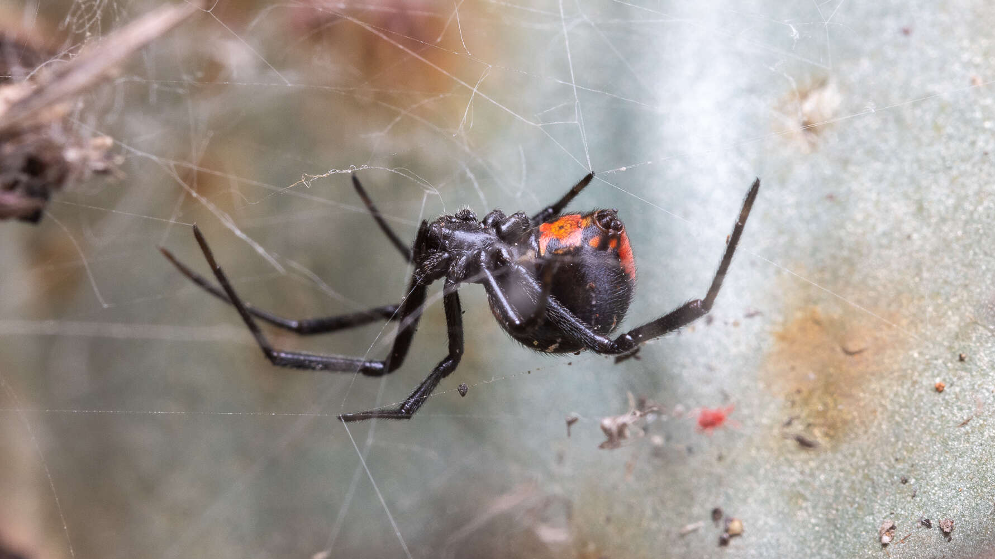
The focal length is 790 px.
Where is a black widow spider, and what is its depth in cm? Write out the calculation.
Location: (517, 282)
Edges: (183, 273), (732, 255)
Span in pixels = √((732 − 183)² + (273 − 255)²) = 549 px
Physical span ≈ 3.5 cm
Distance = focal length × physical span / span in pixels = 790 × 3.5 / 549 = 5.0 cm
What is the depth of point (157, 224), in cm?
7.3
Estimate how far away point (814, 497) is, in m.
0.051
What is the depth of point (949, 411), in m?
0.044
